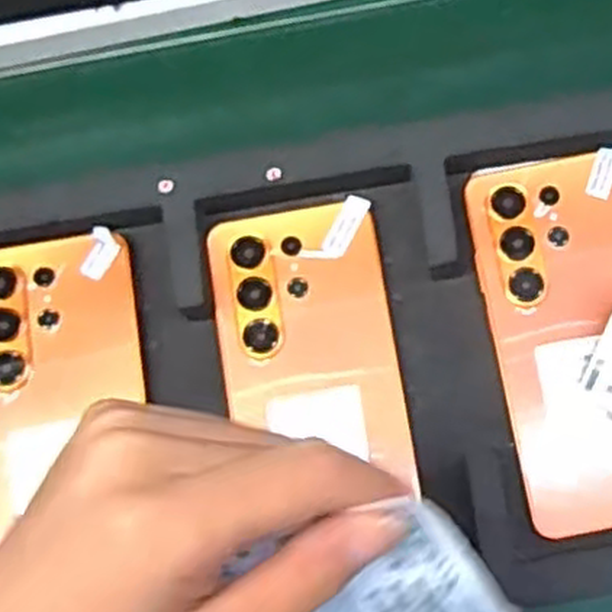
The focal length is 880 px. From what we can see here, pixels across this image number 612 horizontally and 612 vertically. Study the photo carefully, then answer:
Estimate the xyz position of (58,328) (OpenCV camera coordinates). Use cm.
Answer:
(-11.0, 1.1, 42.7)

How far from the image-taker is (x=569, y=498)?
370mm

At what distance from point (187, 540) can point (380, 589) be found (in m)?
0.074

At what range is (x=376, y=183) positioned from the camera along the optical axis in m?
0.414

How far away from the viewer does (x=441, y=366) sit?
40.3cm

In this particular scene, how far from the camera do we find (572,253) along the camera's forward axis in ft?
1.293

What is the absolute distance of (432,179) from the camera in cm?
40.3

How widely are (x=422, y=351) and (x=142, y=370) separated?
0.419ft

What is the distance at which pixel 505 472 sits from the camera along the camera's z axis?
377mm

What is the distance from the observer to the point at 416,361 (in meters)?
0.406

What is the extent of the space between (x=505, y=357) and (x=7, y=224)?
9.27 inches

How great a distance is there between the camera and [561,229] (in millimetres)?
399

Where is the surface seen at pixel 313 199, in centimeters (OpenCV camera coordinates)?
(0.5, -4.9, 42.2)

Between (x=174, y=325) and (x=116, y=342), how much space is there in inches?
1.05

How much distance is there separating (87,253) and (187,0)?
136 mm

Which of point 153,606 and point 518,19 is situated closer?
point 153,606

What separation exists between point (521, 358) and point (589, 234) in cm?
6.6

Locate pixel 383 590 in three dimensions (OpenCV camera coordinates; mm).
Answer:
(24, 86, 263)

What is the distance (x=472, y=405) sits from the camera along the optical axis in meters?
0.394

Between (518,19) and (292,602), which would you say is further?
(518,19)
